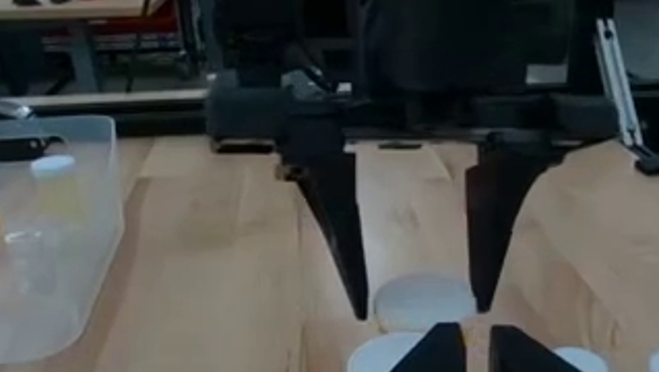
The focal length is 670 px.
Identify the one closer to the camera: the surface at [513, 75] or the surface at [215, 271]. the surface at [513, 75]
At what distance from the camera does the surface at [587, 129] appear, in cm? 29.1 cm
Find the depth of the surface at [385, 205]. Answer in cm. 53.7 cm
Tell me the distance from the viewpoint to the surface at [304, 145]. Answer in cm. 27.5 cm
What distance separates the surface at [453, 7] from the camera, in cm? 23.3 cm
